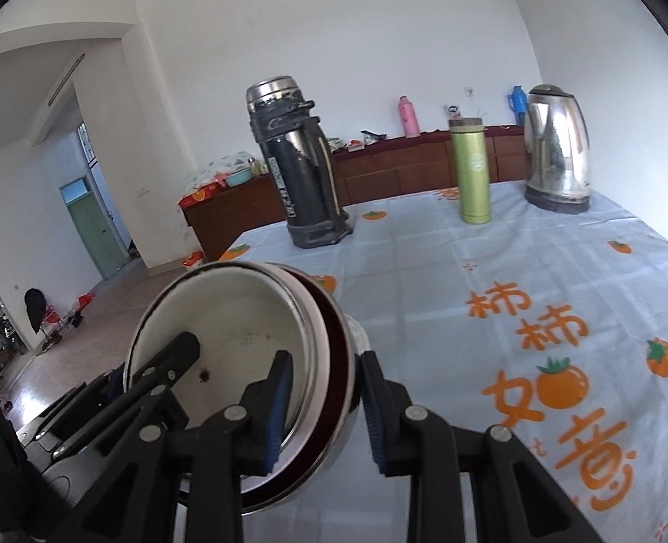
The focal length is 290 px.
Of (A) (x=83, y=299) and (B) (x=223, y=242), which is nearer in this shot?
(B) (x=223, y=242)

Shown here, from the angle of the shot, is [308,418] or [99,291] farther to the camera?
[99,291]

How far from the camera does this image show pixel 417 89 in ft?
6.503

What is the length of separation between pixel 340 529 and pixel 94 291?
618.7cm

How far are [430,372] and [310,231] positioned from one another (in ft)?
1.183

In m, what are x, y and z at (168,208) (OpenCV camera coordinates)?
(-1.962, -0.777, 2.935)

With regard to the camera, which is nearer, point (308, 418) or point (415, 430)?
point (415, 430)

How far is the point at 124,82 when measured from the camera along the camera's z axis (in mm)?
2112

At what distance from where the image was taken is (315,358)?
0.339 feet

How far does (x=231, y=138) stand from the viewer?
8.112 ft

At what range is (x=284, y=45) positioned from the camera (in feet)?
6.297

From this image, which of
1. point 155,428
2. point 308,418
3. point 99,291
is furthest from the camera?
point 99,291

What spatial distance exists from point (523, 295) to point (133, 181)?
3900 millimetres

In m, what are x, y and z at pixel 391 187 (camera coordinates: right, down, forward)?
(0.452, -0.653, 2.127)

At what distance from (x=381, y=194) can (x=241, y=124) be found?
4.953 ft

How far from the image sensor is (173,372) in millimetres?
122

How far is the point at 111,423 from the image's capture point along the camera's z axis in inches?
2.66

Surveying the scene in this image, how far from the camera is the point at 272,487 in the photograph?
74 millimetres

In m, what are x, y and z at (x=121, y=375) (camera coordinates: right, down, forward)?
(-0.119, 0.057, 0.118)

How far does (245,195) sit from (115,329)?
210.1 cm

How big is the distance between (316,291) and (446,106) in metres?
2.557

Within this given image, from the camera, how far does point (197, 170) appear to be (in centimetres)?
267.2

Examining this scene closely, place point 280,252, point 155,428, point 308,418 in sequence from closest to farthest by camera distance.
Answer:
point 155,428
point 308,418
point 280,252
